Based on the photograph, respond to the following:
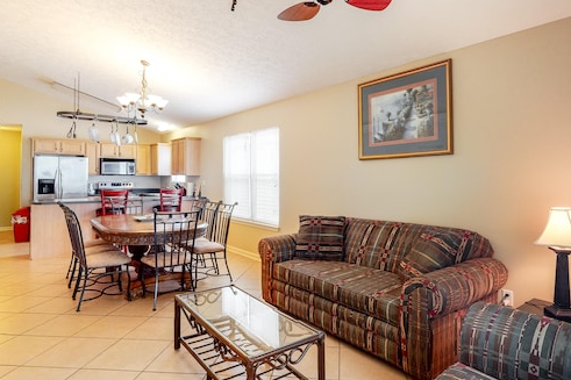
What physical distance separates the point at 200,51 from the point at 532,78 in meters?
3.13

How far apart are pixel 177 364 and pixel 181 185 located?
17.8ft

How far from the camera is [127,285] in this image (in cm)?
357

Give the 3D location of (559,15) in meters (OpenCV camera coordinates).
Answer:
(1.83, -1.17, 2.29)

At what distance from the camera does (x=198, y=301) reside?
2.35 m

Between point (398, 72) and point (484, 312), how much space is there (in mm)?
2373

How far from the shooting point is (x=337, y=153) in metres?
3.86

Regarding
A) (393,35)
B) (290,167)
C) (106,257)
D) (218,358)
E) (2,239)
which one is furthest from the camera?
(2,239)

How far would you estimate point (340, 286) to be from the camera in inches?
99.8

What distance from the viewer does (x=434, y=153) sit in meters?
2.98

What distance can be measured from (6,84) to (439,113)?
26.1 ft

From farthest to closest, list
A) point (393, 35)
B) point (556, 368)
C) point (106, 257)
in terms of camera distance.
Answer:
point (106, 257) → point (393, 35) → point (556, 368)

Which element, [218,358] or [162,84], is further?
[162,84]

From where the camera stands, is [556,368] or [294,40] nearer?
[556,368]

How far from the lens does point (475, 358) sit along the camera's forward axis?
1504 millimetres

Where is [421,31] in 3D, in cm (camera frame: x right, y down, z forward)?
(108, -126, 271)

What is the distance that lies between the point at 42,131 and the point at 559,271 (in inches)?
333

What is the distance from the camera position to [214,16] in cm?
305

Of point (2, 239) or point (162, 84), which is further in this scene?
point (2, 239)

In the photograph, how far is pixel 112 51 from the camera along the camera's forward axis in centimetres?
417

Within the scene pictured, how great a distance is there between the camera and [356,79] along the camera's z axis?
3.61 m

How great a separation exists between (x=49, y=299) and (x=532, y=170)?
4.53 m

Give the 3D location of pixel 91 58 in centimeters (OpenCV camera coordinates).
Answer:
(-270, -183, 455)
